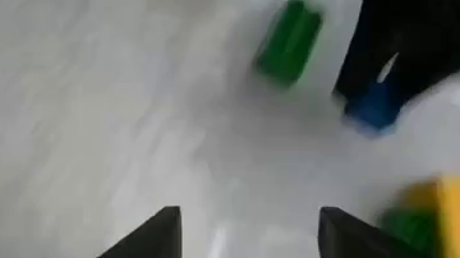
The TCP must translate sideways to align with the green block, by 1.9 in right.
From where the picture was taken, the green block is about 11.5 in away.
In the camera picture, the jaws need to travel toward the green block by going up.
